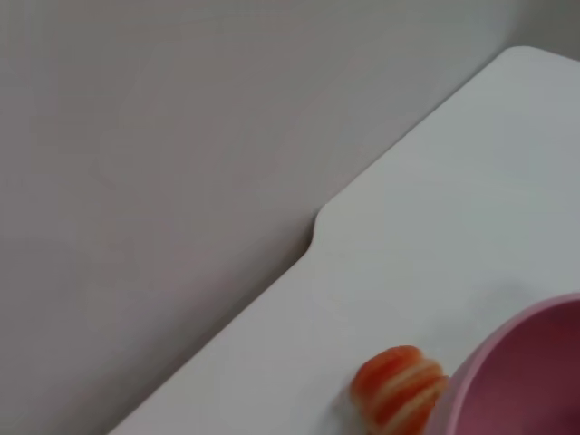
Query: Could you check which is nearer to the camera, pixel (559, 191) or pixel (244, 325)?
Result: Looks like pixel (244, 325).
Query: Pixel (335, 355) is how far from the camera?
Result: About 0.370 m from the camera.
Query: I'd like the distance from the camera to pixel (362, 373).
Result: It's 0.329 m away.
Query: Quick one: depth of pixel (265, 111)?
Result: About 0.357 m from the camera.
Query: how far away is pixel (242, 404) from the camera in this shot
Result: Roughly 0.349 m from the viewpoint.
